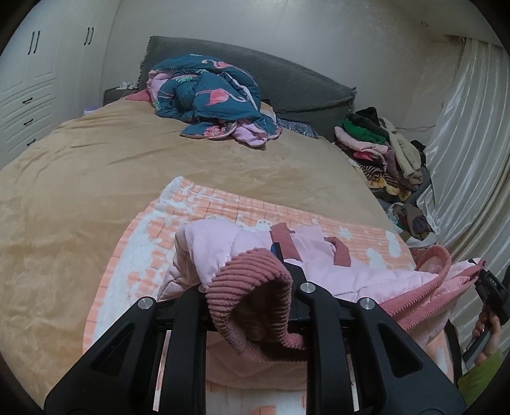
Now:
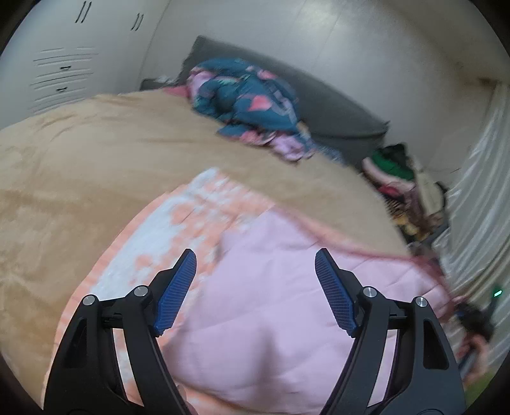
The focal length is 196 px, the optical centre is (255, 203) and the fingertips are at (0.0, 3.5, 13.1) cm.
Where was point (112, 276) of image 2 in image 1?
[113, 296]
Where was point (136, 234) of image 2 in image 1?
[123, 256]
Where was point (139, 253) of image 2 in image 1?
[129, 271]
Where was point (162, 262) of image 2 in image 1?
[147, 275]
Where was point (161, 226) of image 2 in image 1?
[142, 244]
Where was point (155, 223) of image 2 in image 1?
[136, 243]
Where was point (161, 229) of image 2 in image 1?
[142, 247]
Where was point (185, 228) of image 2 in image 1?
[161, 241]
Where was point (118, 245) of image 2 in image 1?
[111, 269]
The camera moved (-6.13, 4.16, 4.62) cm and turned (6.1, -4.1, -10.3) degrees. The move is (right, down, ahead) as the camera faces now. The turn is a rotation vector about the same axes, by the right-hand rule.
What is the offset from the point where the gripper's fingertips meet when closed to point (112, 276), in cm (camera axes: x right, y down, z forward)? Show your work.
In image 1: (113, 296)
Lens distortion: too large to triangulate
Estimated depth ≈ 20.8 cm
Right of the camera ≈ -20.1 cm
Down from the camera ≈ 10.3 cm
From the fingertips = (right, down, depth) - fingertips = (-20.1, 10.3, 20.8) - (0.0, 3.5, 13.1) = (-20.1, 6.8, 7.7) cm
Is that point where the fingertips would close? no
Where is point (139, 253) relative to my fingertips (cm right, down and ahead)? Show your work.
In image 1: (129, 271)
Lens distortion: too large to triangulate
Estimated depth ≈ 26.2 cm
Right of the camera ≈ -18.1 cm
Down from the camera ≈ 7.8 cm
From the fingertips = (right, down, depth) - fingertips = (-18.1, 7.8, 26.2) - (0.0, 3.5, 13.1) = (-18.1, 4.3, 13.1) cm
Is that point where the fingertips would close? no
